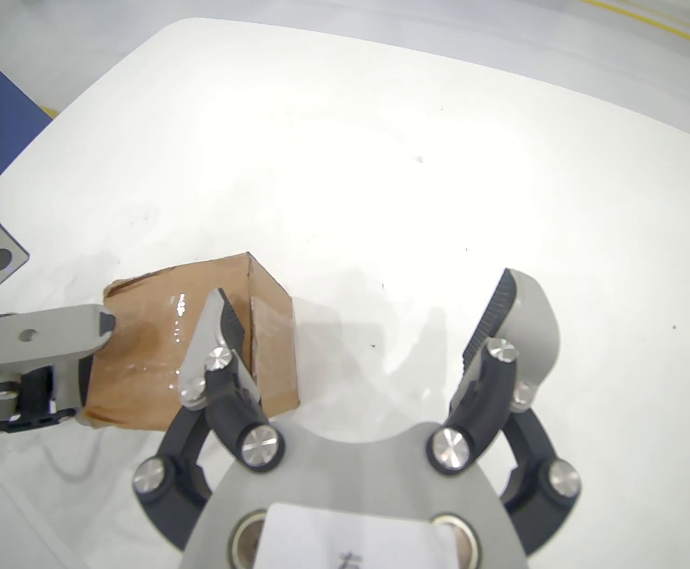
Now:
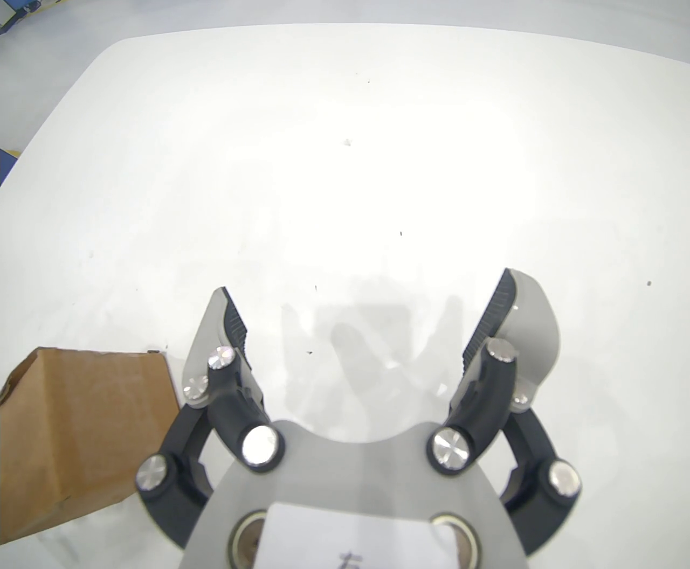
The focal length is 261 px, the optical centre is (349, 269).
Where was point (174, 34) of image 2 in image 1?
[249, 25]
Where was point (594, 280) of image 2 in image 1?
[631, 317]
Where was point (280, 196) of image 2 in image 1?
[351, 196]
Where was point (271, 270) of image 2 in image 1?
[339, 263]
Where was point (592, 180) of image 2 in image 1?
[633, 232]
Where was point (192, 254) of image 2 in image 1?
[258, 235]
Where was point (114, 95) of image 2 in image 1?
[181, 69]
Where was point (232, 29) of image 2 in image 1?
[308, 34]
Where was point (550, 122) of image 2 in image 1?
[600, 175]
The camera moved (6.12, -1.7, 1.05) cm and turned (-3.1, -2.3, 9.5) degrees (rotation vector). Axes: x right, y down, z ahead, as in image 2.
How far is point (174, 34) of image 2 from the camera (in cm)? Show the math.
Same point in image 1: (249, 25)
Lens distortion: too large to triangulate
Depth ~ 37.0 cm
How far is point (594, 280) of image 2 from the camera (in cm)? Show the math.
Same point in image 1: (631, 317)
Lens distortion: too large to triangulate
Depth ~ 16.9 cm
